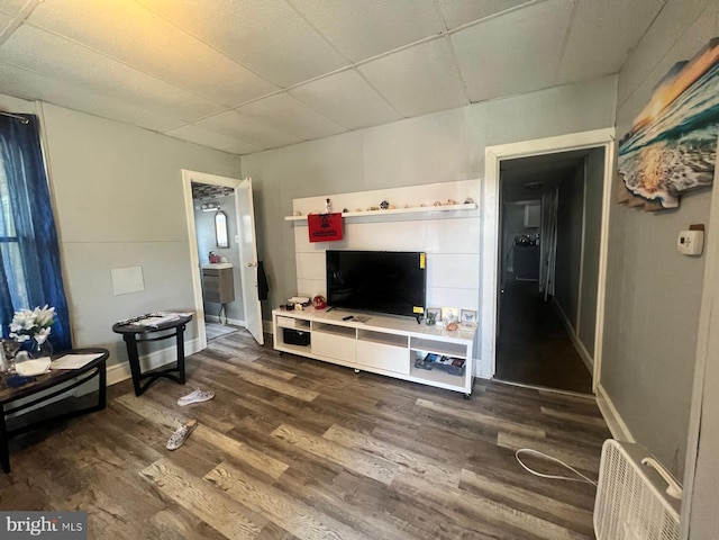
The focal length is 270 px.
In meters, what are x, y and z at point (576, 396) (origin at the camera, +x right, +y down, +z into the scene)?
(1.80, 1.05, 2.26)

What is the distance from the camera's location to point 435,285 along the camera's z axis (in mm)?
2668

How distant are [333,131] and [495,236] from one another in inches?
78.4

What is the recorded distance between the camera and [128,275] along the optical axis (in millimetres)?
2734

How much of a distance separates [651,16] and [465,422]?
2605 mm

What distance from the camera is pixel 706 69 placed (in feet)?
3.30

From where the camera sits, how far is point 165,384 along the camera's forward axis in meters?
2.62

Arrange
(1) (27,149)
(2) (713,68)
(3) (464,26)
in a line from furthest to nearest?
(1) (27,149)
(3) (464,26)
(2) (713,68)

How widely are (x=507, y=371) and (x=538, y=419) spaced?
2.30 feet

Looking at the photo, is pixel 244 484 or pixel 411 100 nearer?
pixel 244 484

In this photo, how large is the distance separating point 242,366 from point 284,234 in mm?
1656

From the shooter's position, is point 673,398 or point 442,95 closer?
point 673,398

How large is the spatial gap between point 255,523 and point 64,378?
1.67 metres

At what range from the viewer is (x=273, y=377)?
2.69 meters

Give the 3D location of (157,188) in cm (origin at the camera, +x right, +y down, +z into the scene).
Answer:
(-217, -88, 293)

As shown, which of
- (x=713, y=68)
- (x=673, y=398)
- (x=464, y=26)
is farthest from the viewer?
(x=464, y=26)

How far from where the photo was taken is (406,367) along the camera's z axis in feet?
8.09

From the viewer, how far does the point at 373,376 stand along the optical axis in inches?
105

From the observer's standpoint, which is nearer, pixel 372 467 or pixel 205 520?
pixel 205 520

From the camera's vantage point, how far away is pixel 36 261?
7.05 ft

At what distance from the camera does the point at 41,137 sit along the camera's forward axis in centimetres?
219

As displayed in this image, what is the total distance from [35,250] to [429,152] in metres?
3.39

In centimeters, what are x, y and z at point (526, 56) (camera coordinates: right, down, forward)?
(107, -137, 175)
